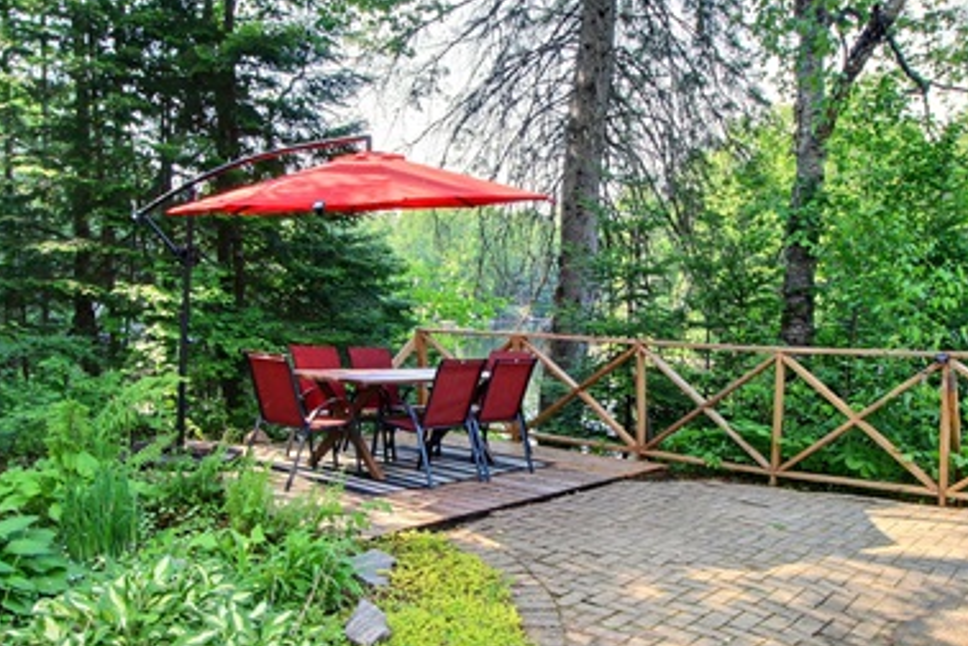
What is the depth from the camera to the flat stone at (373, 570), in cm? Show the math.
Edges: (352, 563), (395, 563)
True span parallel to the image plane ≈ 18.5 cm
Apparent span = 395 - 352 = 43 px
Focal length ≈ 810 px
Distance = focal length * true span / apparent span = 810 * 18.5 / 43 = 348.5 cm
